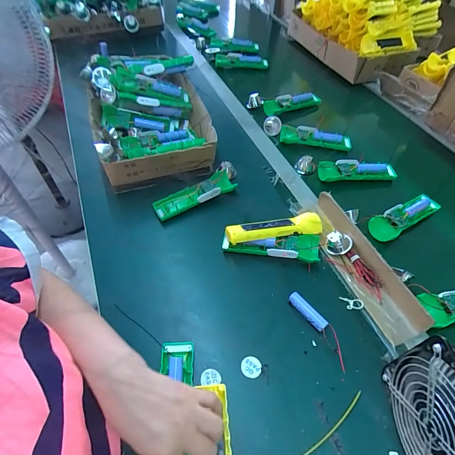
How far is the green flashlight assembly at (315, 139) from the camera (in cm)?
73.0
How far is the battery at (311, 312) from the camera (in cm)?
46.5
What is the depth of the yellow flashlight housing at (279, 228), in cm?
53.5
